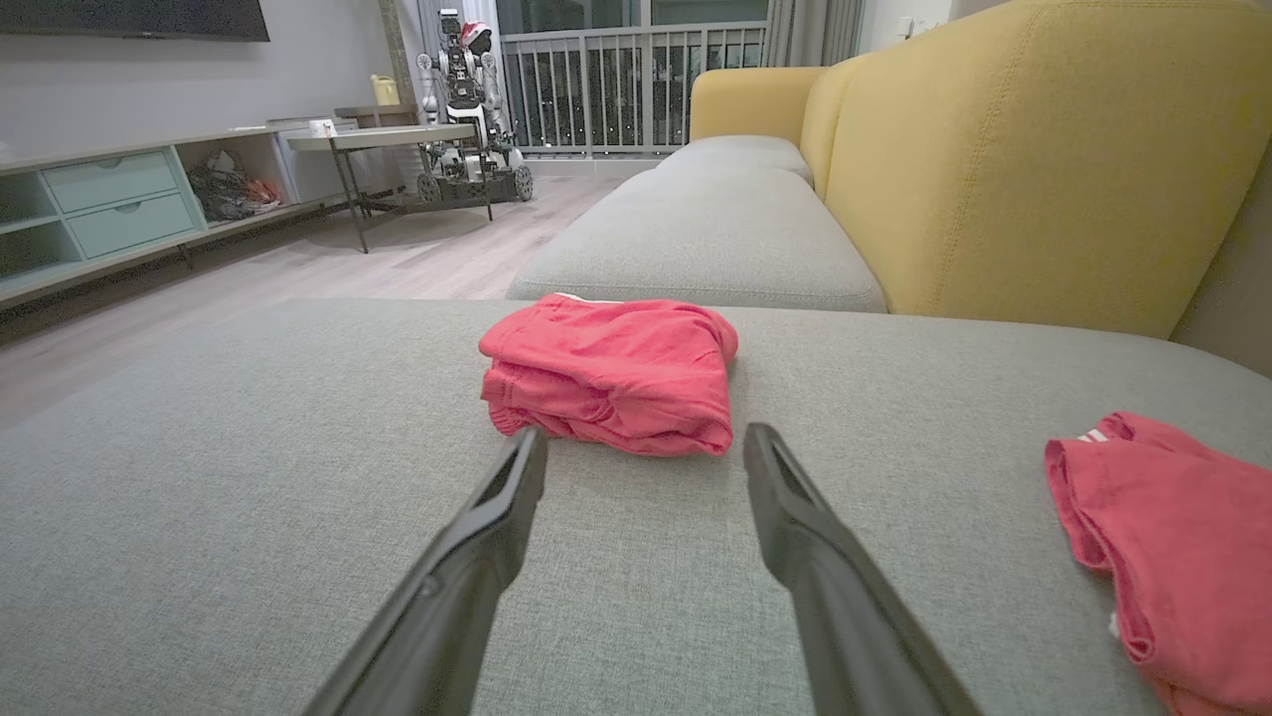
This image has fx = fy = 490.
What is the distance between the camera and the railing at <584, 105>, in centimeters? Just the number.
385.8
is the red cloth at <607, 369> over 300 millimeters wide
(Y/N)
N
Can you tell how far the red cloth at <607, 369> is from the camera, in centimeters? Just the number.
27.0
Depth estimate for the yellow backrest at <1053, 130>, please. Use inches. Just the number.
19.2
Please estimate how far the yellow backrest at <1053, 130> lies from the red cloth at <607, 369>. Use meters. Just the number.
0.562
